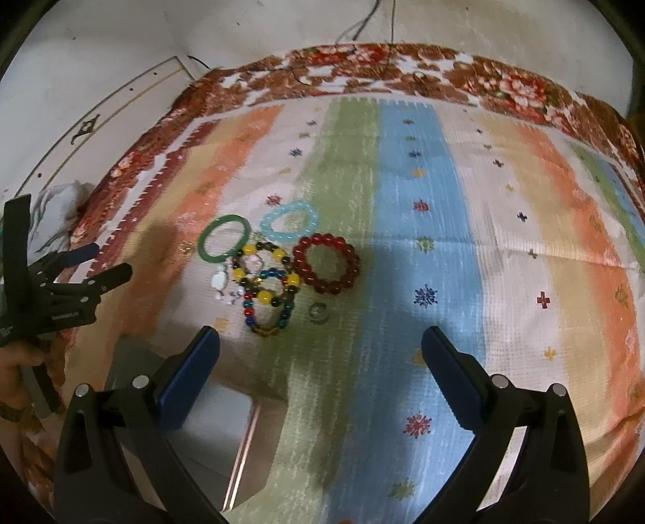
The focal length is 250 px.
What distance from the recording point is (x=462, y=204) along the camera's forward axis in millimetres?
267

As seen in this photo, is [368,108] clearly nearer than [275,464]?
No

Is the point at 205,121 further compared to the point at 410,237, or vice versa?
the point at 205,121

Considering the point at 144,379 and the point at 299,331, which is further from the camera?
the point at 299,331

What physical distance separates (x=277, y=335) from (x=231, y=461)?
4.95 inches

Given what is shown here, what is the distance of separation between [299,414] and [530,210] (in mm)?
369

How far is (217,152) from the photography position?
0.431 meters

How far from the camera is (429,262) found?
0.234 m

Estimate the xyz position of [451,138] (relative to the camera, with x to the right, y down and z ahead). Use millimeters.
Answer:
(227, -216, 354)

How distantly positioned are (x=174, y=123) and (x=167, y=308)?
0.687 metres

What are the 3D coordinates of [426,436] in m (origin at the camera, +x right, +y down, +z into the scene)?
(0.081, 0.138, 0.144)

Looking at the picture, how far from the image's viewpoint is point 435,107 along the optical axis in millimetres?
428

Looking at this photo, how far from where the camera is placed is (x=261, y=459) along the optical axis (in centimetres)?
12.8

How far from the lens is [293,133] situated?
0.420 meters

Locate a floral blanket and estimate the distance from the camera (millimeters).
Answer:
(403, 68), 558 millimeters

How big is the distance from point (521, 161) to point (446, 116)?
0.603ft

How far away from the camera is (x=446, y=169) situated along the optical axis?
0.307m

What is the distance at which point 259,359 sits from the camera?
20.6 cm
